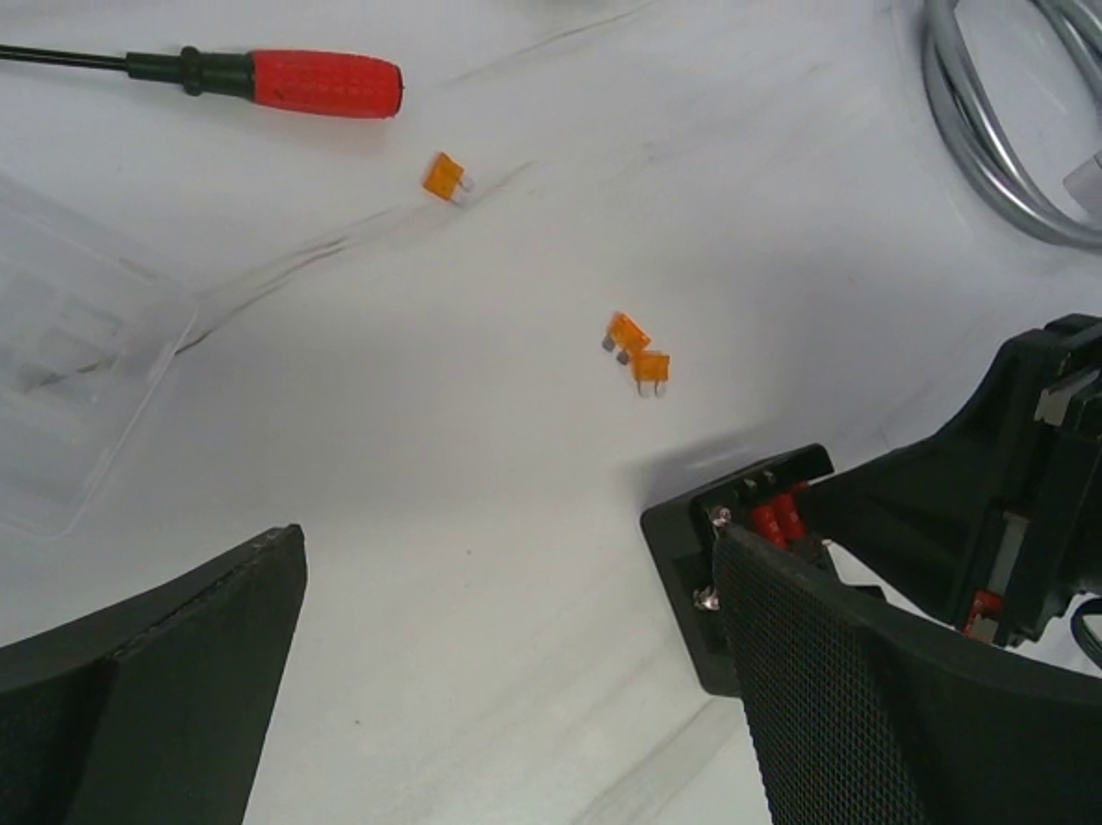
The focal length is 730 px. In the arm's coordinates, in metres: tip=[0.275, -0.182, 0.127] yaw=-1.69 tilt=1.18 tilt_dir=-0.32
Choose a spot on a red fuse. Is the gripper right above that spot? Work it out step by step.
Red fuse: at (761, 510)
Spot straight below the gripper: (339, 577)
Error right in the image ≈ 0.165 m
Error up in the image ≈ 0.031 m
Image right, in the arm's axes = (cos(yaw), sin(yaw)) = (cos(-1.69), sin(-1.69)) = (-0.119, -0.993)
Image up, in the arm's axes = (-sin(yaw), cos(yaw)) = (0.993, -0.119)
Move = error right × image right + error up × image up = 0.165 × (-0.119, -0.993) + 0.031 × (0.993, -0.119) = (0.011, -0.168) m
Goal = tip + move = (0.275, -0.182) + (0.011, -0.168) = (0.286, -0.350) m
Length of the move = √(0.011² + (-0.168)²) = 0.168 m
Lined up (within 0.02 m)? 0.168 ≥ 0.02, so no
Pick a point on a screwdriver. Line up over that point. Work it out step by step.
Screwdriver: at (336, 84)
Spot straight below the gripper: (339, 577)
Error right in the image ≈ -0.018 m
Error up in the image ≈ 0.184 m
Image right, in the arm's axes = (cos(yaw), sin(yaw)) = (cos(-1.69), sin(-1.69)) = (-0.119, -0.993)
Image up, in the arm's axes = (-sin(yaw), cos(yaw)) = (0.993, -0.119)
Move = error right × image right + error up × image up = -0.018 × (-0.119, -0.993) + 0.184 × (0.993, -0.119) = (0.185, -0.004) m
Goal = tip + move = (0.275, -0.182) + (0.185, -0.004) = (0.460, -0.186) m
Length of the move = √(0.185² + (-0.004)²) = 0.185 m
Lined up before moving (within 0.02 m)? 0.185 ≥ 0.02, so no
